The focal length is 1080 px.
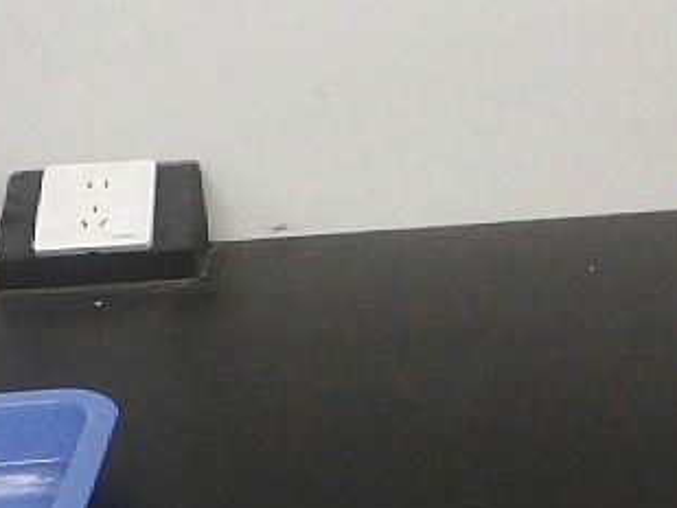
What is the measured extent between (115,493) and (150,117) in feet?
1.37

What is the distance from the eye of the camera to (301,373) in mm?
617

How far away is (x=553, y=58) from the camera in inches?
33.04

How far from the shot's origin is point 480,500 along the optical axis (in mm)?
474

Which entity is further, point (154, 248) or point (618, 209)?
point (618, 209)

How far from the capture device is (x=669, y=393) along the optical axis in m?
0.56

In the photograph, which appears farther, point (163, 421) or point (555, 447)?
point (163, 421)

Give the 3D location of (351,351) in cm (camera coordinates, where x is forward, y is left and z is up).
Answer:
(64.1, -0.8, -5.8)

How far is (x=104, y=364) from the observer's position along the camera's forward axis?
2.141 ft

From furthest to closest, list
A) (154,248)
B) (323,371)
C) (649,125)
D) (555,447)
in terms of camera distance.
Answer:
1. (649,125)
2. (154,248)
3. (323,371)
4. (555,447)

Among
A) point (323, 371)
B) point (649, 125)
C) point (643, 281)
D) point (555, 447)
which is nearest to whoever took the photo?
point (555, 447)

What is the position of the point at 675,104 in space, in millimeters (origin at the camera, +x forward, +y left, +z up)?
(850, -263, 117)

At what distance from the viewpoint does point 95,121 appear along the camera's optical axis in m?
0.85

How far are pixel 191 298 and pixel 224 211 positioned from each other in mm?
146

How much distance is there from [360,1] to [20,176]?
296 millimetres

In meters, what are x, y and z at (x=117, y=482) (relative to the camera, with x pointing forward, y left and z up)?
(0.511, 0.105, -0.109)

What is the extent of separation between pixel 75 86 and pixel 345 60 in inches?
8.21

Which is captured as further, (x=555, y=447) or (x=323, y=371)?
(x=323, y=371)

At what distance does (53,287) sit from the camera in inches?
31.26

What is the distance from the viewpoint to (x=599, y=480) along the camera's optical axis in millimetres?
482

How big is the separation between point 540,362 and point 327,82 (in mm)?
333

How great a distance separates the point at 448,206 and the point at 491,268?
0.12 m

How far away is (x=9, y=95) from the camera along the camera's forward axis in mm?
849
